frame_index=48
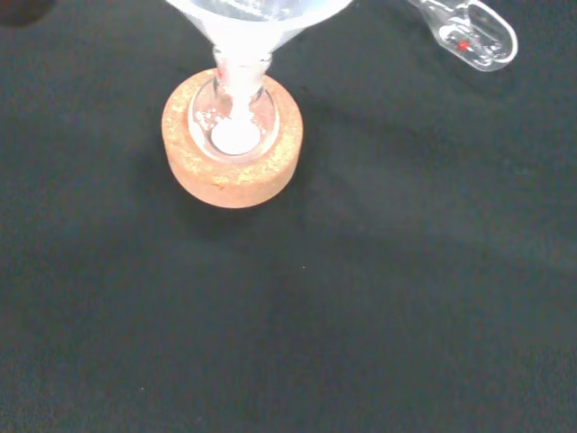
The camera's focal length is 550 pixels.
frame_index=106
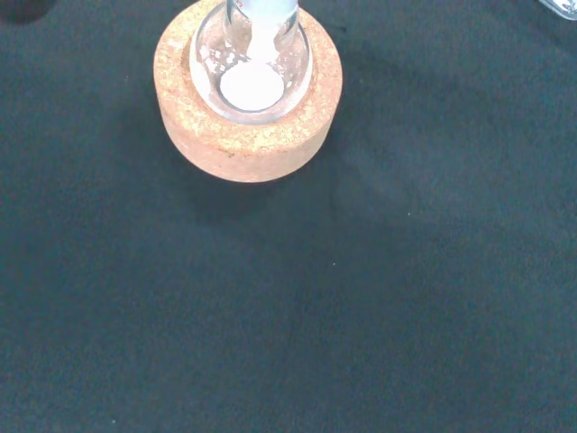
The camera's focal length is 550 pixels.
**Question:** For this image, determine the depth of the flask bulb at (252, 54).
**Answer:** ~207 mm

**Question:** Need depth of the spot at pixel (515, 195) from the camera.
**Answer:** ~257 mm

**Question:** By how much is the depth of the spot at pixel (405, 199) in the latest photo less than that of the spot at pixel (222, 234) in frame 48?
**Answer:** 63 mm

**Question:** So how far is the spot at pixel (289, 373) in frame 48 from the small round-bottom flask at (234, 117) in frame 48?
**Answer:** ~136 mm

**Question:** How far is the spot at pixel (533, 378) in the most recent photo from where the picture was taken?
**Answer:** ~229 mm

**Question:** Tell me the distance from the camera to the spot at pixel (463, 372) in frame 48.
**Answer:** ~297 mm

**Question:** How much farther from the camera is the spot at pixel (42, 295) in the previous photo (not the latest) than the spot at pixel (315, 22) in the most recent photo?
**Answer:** 52 mm

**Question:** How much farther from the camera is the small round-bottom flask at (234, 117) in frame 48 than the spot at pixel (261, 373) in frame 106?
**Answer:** 69 mm

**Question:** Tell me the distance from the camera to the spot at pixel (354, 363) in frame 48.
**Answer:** ~293 mm

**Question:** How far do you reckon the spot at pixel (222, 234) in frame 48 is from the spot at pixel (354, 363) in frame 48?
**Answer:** ~100 mm

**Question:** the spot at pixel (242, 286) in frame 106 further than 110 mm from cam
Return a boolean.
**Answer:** true

